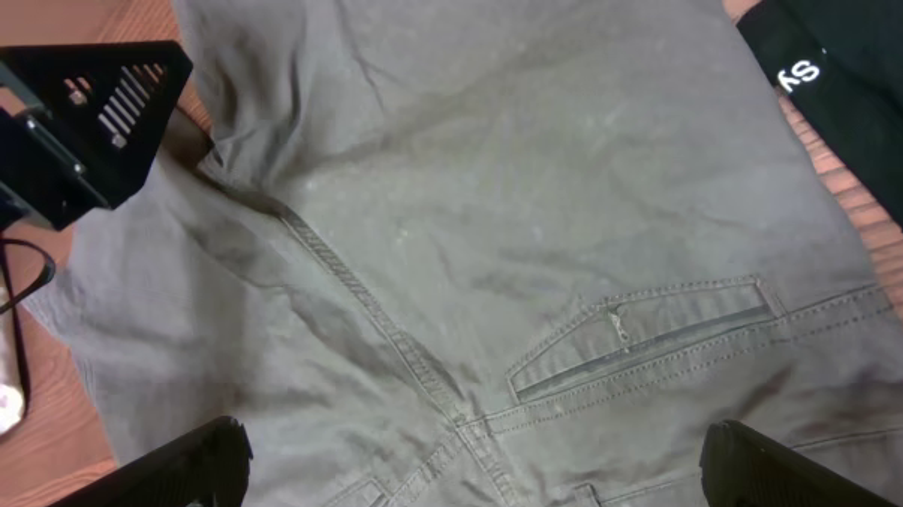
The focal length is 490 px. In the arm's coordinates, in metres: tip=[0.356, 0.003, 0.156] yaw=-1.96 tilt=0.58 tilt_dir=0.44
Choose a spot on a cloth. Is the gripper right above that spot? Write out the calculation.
Cloth: at (520, 269)
Spot straight below the gripper: (621, 322)
Offset right in the image: about -0.055 m
Offset up in the image: about 0.025 m
Image right, in the arm's axes = (cos(yaw), sin(yaw)) = (cos(-1.96), sin(-1.96)) = (-0.379, -0.925)
Image up, in the arm's axes = (-sin(yaw), cos(yaw)) = (0.925, -0.379)
Move = offset right * image right + offset up * image up = -0.055 * (-0.379, -0.925) + 0.025 * (0.925, -0.379) = (0.044, 0.041) m
Goal = tip + move = (0.356, 0.003) + (0.044, 0.041) = (0.400, 0.044) m
Distance to move = sqrt(0.044^2 + 0.041^2) = 0.060 m
Lined up (within 0.02 m)? 0.060 >= 0.02, so no
